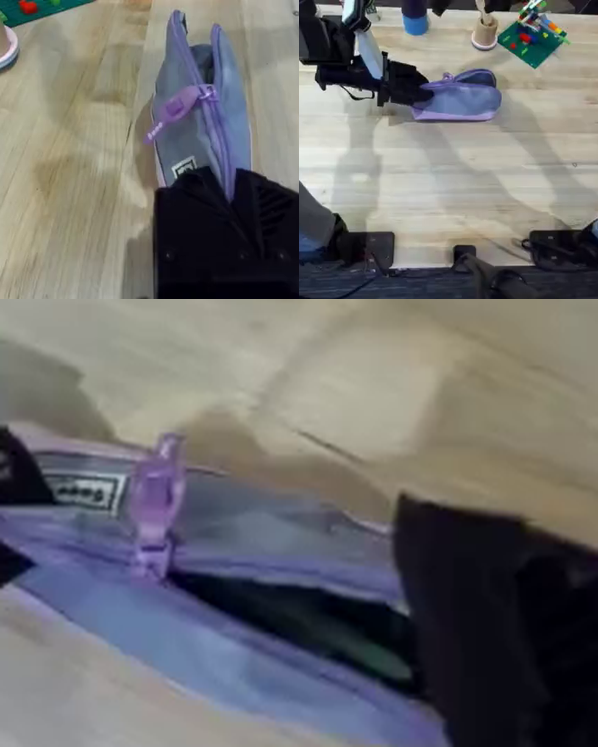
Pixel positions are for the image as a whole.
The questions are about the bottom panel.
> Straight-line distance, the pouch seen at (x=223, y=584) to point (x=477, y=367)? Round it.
roughly 0.15 m
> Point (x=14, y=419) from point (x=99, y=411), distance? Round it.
roughly 0.04 m
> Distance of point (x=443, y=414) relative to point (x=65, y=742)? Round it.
roughly 0.22 m
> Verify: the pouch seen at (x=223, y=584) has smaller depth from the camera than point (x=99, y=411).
yes
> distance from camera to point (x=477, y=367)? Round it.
roughly 0.43 m
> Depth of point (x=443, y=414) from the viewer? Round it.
roughly 0.43 m
